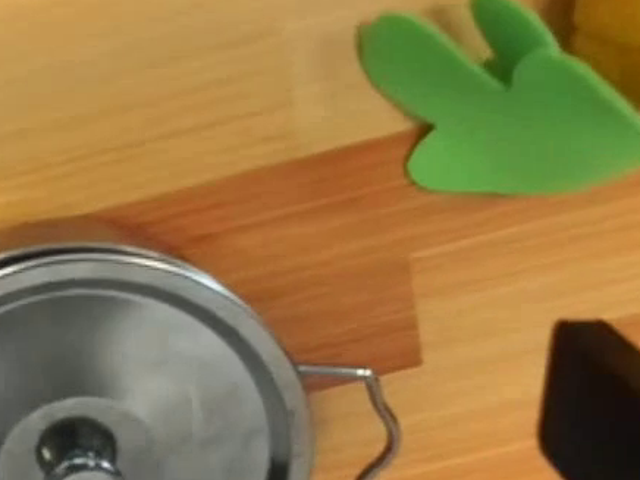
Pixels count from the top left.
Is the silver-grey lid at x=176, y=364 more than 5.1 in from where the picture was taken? Yes.
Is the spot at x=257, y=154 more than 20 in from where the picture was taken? No.
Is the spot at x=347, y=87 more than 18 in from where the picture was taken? No.
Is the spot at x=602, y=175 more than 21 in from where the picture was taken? No.
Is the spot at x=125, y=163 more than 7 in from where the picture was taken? Yes.
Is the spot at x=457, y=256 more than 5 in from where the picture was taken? Yes.
